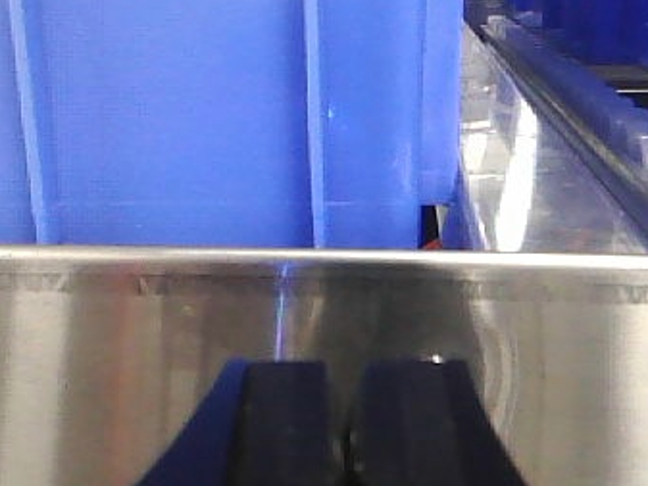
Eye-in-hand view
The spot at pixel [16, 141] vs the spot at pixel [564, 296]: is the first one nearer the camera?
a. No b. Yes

a

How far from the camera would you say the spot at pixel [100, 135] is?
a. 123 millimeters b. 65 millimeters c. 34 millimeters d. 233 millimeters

d

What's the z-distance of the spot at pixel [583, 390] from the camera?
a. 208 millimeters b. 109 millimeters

a

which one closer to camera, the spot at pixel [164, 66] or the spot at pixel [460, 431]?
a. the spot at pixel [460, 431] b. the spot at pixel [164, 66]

a

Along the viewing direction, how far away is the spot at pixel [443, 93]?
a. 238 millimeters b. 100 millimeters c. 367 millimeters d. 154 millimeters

a

